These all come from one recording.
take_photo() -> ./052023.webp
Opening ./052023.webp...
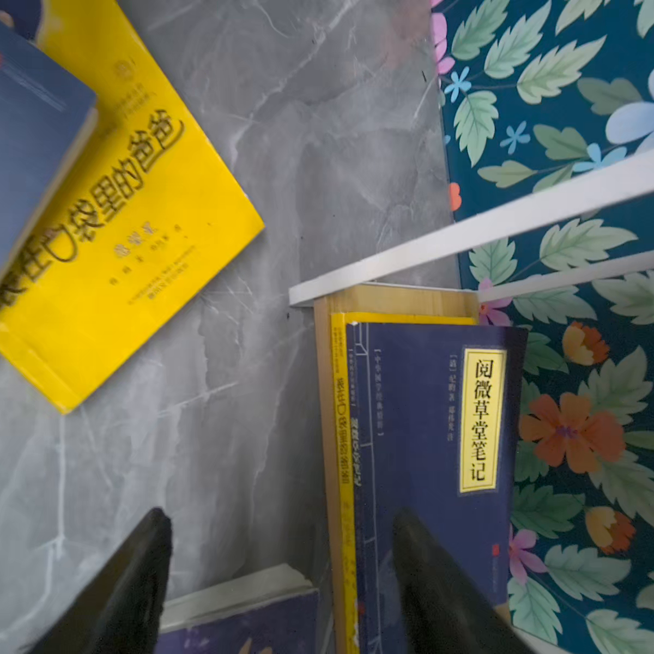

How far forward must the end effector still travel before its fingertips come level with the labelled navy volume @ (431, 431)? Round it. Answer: 0.11 meters
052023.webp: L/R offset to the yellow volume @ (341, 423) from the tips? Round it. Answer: right by 0.04 meters
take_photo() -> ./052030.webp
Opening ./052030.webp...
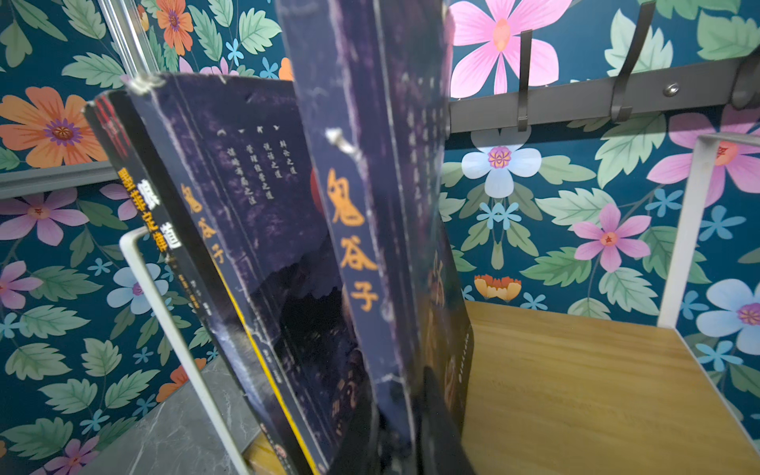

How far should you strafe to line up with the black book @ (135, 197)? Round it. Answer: left by 0.12 meters
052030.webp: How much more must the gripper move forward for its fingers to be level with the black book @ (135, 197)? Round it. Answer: 0.05 meters
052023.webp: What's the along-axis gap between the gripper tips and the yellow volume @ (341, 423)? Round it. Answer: 0.11 meters
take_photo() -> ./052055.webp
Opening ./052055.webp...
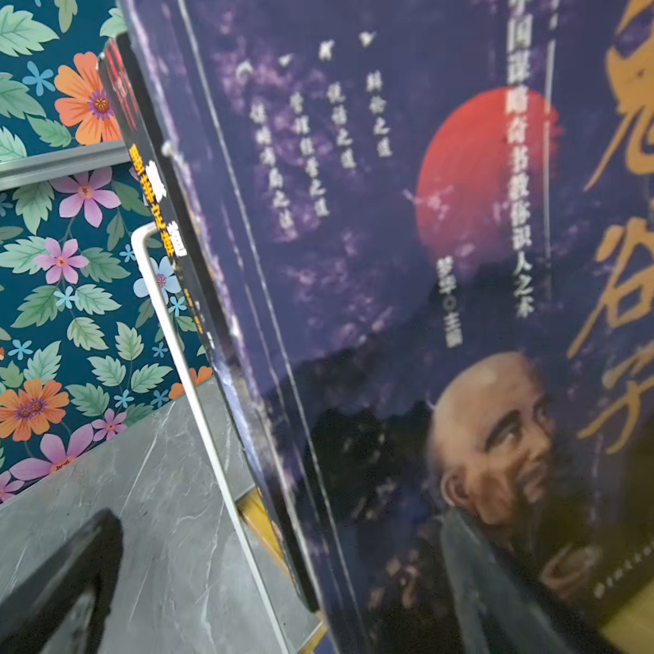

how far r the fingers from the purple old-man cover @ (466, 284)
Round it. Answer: 0.08 meters
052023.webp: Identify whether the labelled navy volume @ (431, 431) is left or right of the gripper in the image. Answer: right
